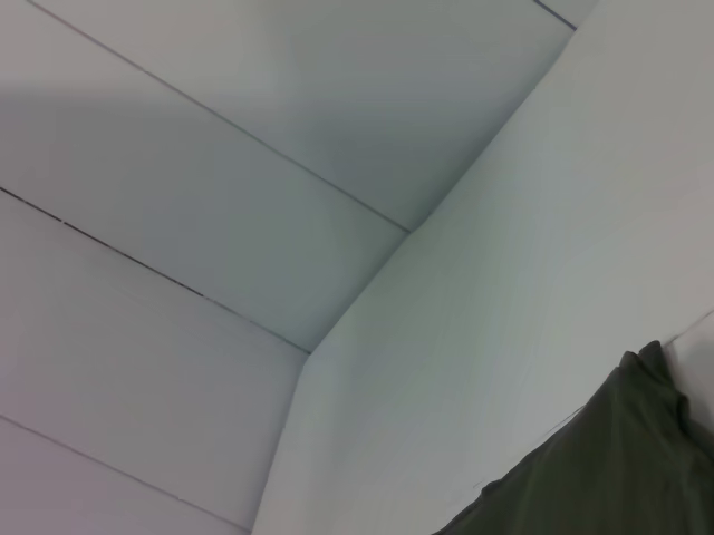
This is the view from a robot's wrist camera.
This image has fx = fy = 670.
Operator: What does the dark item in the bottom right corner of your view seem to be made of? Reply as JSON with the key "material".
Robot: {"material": "fabric"}
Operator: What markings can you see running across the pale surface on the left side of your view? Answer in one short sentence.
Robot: Thin, dark, roughly parallel lines run diagonally across it, like seams between panels.
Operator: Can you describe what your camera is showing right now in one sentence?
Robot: A tilted view shows a pale panelled surface meeting a plain whitish surface, with a piece of dark greenish cloth in the lower right corner.
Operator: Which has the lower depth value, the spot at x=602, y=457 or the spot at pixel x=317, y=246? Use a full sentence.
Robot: Checking the spot at x=602, y=457 against the spot at pixel x=317, y=246, the one with less depth is the spot at x=602, y=457.
